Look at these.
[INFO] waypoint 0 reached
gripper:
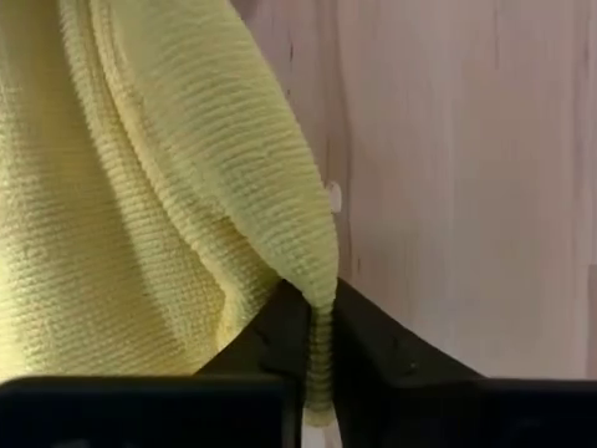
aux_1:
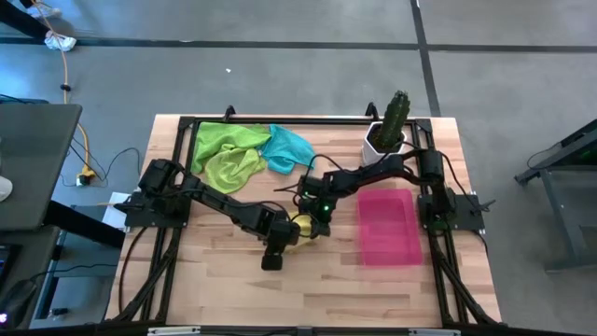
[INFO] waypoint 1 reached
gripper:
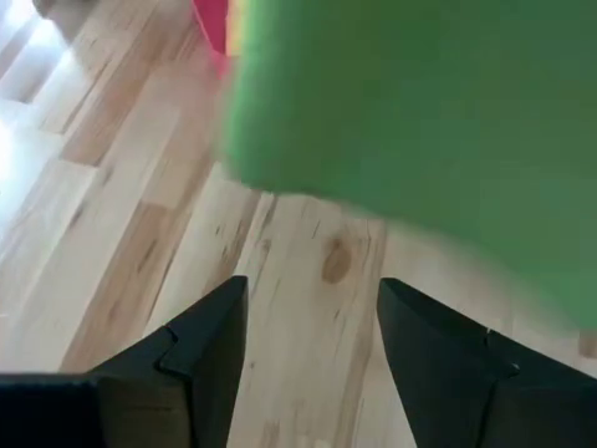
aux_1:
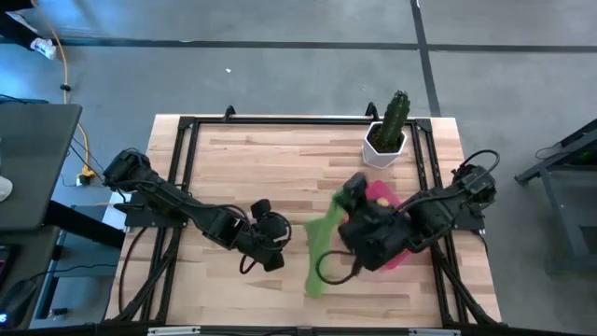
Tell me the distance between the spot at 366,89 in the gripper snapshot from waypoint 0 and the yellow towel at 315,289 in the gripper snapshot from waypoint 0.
~5.9 cm.

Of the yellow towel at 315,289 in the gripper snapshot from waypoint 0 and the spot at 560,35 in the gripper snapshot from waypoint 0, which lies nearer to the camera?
The yellow towel at 315,289 in the gripper snapshot from waypoint 0.

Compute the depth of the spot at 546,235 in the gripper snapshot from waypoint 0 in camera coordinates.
~13.0 cm.

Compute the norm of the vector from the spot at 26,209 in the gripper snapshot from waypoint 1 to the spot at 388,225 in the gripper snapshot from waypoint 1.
~23.0 cm.

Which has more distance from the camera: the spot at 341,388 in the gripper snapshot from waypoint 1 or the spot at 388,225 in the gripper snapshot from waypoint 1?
The spot at 388,225 in the gripper snapshot from waypoint 1.

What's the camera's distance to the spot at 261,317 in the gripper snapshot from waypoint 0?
~7.8 cm.

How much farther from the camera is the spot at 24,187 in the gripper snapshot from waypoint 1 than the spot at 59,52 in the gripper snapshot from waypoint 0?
16.8 cm.

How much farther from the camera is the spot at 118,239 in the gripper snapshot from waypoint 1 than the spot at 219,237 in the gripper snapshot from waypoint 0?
15.0 cm.

